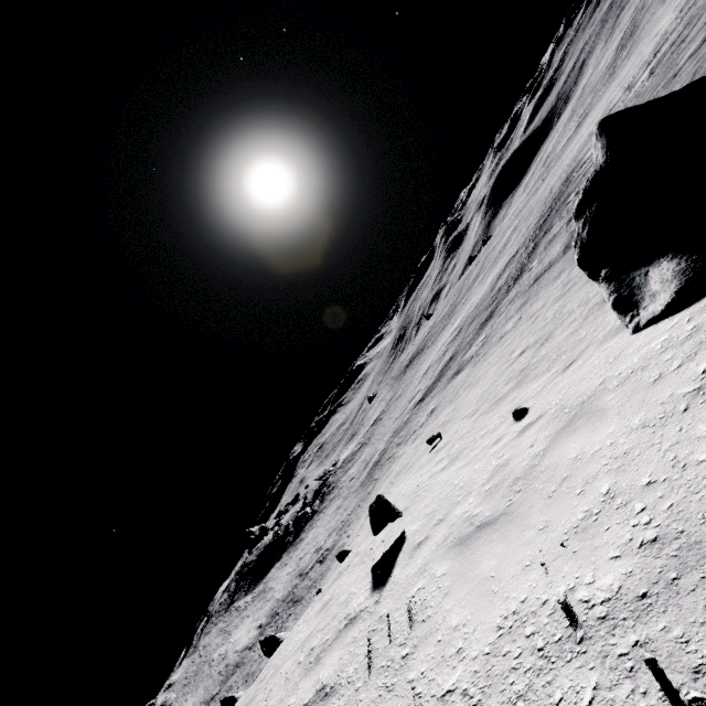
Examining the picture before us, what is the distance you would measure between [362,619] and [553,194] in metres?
26.3

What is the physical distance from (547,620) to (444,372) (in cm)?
2101

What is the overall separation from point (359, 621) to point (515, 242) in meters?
27.2

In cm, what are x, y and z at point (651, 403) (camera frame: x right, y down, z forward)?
(269, 45, 318)

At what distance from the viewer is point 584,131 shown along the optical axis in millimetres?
25250

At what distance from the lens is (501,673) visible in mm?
2213

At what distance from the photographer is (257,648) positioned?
21547 mm

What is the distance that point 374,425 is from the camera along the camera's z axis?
137 ft

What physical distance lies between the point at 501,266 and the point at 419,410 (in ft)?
41.6

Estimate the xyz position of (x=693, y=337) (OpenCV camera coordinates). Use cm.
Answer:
(331, -16, 343)

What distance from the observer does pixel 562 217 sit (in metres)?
17.7

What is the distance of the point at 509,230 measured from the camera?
3272 cm

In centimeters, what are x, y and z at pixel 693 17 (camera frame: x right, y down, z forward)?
(1491, -1471, 1546)

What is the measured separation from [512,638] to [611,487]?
136 cm

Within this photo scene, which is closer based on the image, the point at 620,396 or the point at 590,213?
the point at 620,396

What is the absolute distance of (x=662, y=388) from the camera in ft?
10.5

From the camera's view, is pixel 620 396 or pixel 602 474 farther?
pixel 620 396

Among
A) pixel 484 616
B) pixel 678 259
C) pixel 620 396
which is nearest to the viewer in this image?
pixel 484 616

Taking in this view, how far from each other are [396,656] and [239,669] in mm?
25580

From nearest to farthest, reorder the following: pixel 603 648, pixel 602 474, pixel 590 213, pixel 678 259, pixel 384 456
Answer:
pixel 603 648
pixel 602 474
pixel 678 259
pixel 590 213
pixel 384 456

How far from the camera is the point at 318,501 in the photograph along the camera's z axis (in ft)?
125

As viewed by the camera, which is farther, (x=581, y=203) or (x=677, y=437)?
(x=581, y=203)

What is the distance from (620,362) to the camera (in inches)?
172
